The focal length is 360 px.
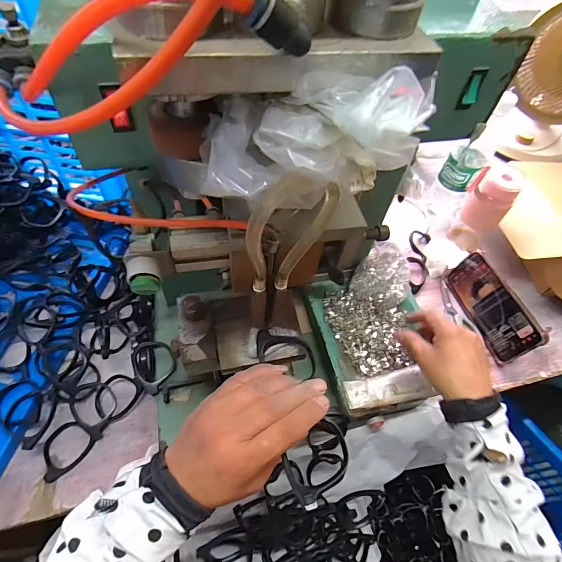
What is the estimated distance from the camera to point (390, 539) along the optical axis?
2.456 ft

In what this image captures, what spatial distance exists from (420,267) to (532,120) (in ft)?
1.74

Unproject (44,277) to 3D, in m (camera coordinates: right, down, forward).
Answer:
(-0.345, -0.005, 0.525)

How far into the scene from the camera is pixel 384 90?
0.13 metres

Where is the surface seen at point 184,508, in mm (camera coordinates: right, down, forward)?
(-71, 167, 264)

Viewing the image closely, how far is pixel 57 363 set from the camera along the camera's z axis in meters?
0.47

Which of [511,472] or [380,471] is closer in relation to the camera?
[511,472]

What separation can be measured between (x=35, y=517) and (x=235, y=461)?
30.0cm

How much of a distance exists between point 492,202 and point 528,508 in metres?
0.45

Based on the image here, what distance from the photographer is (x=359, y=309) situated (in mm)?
496

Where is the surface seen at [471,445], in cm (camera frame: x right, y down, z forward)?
(18.1, 15.6, 34.2)

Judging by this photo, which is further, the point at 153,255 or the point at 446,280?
the point at 446,280

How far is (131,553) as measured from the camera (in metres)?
0.25

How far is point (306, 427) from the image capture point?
0.844 ft

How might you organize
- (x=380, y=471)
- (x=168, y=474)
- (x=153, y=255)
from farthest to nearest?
(x=380, y=471), (x=168, y=474), (x=153, y=255)

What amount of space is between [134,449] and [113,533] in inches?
7.70

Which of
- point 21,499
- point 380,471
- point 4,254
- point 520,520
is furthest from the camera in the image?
point 4,254

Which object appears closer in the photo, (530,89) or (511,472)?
(511,472)

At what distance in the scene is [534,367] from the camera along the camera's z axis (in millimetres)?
539

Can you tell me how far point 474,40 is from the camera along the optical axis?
24.3 centimetres

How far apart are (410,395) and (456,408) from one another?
0.266ft

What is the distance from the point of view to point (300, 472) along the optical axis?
0.43 meters

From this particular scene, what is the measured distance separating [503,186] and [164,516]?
0.62 metres
